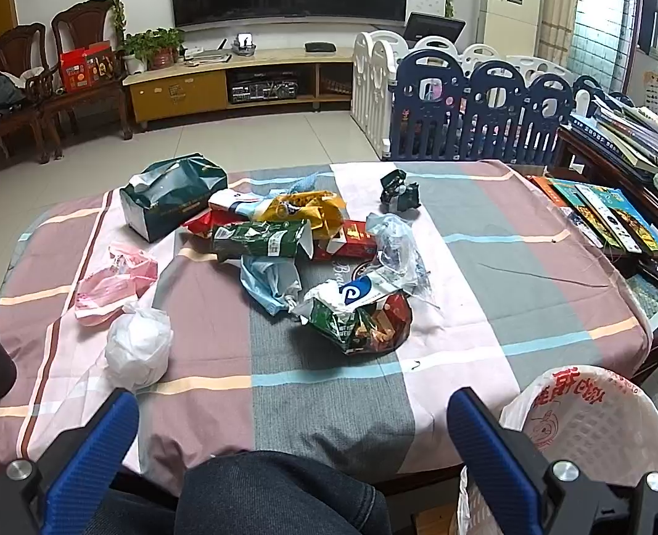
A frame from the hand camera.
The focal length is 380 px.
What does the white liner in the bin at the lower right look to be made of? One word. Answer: Plastic
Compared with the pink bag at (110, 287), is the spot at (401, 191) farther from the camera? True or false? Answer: true
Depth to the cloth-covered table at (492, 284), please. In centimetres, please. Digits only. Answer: 49.4
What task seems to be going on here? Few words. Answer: Clearing trash off the table
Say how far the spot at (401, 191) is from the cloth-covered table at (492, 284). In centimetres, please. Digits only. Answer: 20.6
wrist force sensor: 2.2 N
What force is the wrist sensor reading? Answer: The wrist force sensor reads 2.2 N.
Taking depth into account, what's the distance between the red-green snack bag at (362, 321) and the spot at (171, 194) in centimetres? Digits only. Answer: 34.7
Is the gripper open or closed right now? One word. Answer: Open
